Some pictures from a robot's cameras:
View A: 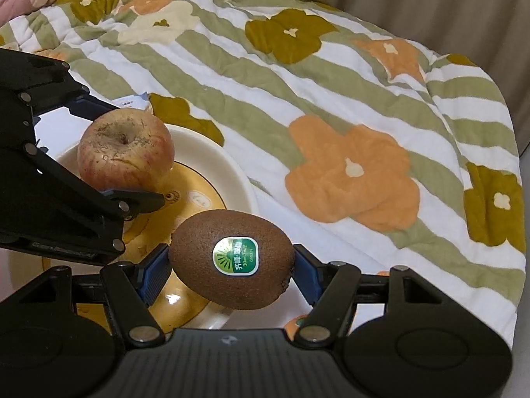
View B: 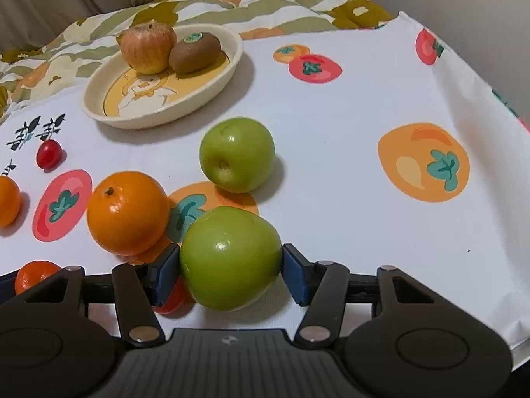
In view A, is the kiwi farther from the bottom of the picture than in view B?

no

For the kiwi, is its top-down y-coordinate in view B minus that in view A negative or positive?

negative

